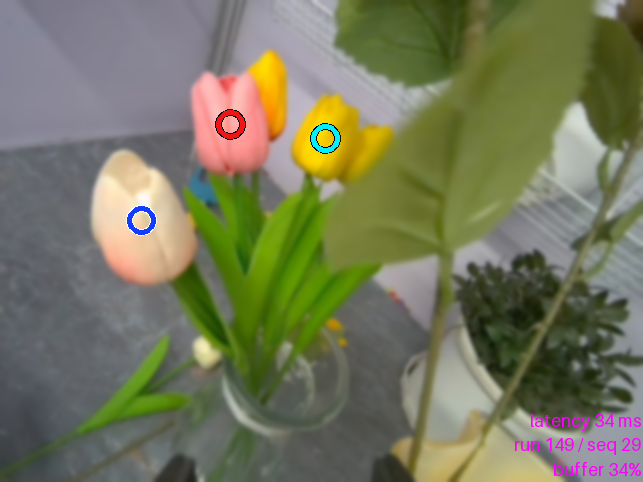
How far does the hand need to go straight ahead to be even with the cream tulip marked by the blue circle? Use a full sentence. The gripper's remaining advance to be level with the cream tulip marked by the blue circle is 2.2in.
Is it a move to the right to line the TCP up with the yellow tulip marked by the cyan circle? Yep.
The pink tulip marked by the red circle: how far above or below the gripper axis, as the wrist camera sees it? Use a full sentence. Measured in the wrist cam image, the pink tulip marked by the red circle's vertical distance from the end effector's aim line is 2.9in up.
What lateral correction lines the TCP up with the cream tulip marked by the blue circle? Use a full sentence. Laterally, the cream tulip marked by the blue circle lies away from the gripper tips by 1.9in left.
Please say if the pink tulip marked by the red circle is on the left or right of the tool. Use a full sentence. Horizontally, the pink tulip marked by the red circle is offset from the gripper to the left.
